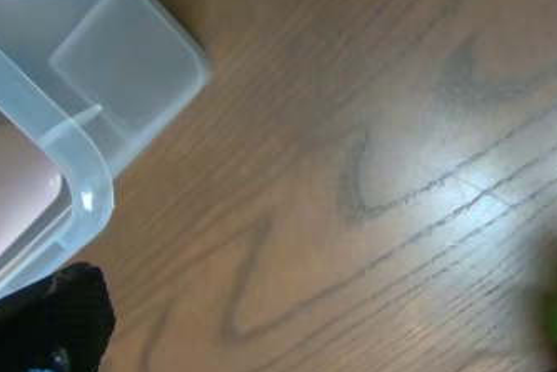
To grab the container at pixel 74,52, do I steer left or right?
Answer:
left
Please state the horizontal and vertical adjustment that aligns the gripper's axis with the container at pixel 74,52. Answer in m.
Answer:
0.163 m to the left, 0.022 m down
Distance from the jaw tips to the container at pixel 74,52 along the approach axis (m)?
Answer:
0.218 m
